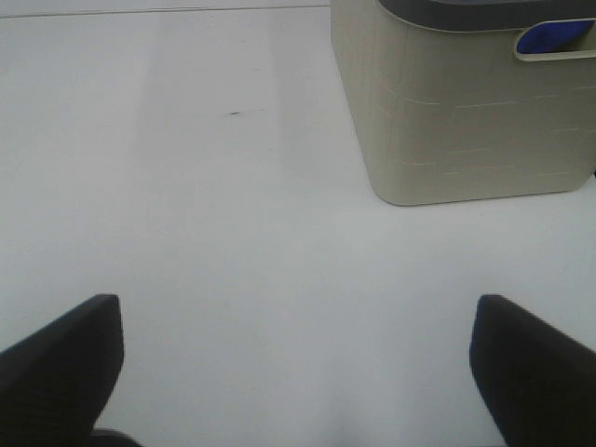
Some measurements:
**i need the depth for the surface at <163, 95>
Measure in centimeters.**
56.4 centimeters

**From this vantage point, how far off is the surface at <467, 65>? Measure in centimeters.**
30.7 centimeters

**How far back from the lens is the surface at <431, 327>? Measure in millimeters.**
372 millimeters

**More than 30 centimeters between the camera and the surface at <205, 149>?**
Yes

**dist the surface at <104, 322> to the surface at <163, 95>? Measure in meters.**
0.499 meters

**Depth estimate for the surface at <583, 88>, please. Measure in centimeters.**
33.4 centimeters

